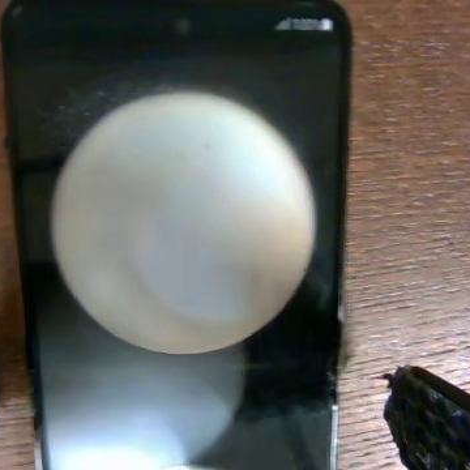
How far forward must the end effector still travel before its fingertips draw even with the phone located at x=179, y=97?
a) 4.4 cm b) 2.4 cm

b)

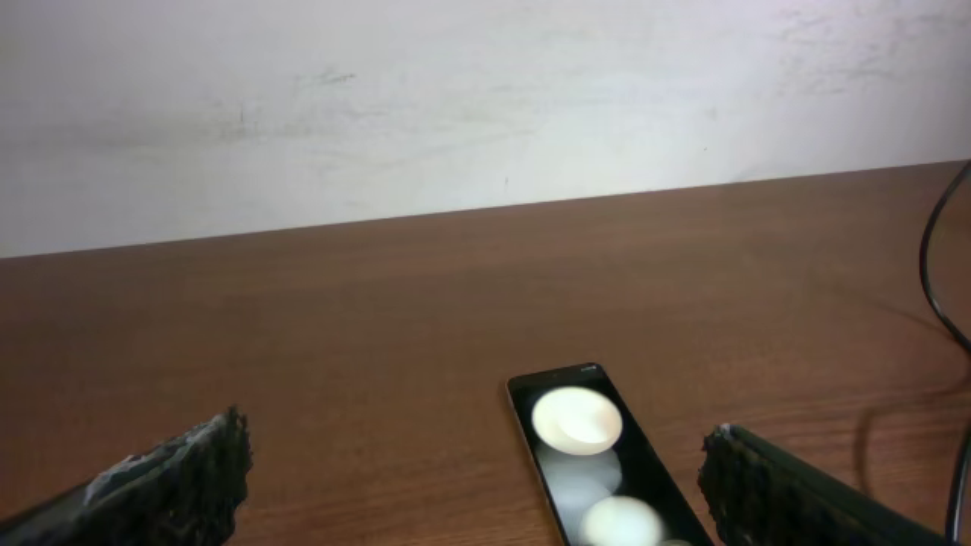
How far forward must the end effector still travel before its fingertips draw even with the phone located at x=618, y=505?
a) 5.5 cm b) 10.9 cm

b)

